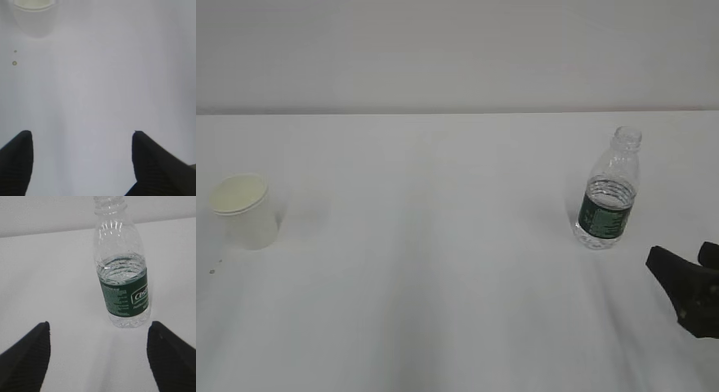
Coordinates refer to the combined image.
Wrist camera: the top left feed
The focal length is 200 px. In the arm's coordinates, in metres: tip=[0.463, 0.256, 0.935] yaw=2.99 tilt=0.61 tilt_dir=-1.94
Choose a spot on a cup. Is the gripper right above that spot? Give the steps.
Cup: pixel (34, 18)
Spot straight below the gripper: (61, 141)
Offset right in the picture ≈ -0.045 m
Offset up in the picture ≈ 0.165 m
Picture right, in the arm's axes = (cos(yaw), sin(yaw)) = (cos(2.99), sin(2.99)) = (-0.989, 0.151)
Picture up, in the arm's axes = (-sin(yaw), cos(yaw)) = (-0.151, -0.989)
Move = offset right * picture right + offset up * picture up = -0.045 * (-0.989, 0.151) + 0.165 * (-0.151, -0.989) = (0.020, -0.170) m
New position = tip + move = (0.463, 0.256) + (0.020, -0.170) = (0.483, 0.086) m
Length of the move = sqrt(0.020^2 + (-0.170)^2) = 0.171 m
Lined up (within 0.02 m)? 0.171 >= 0.02, so no
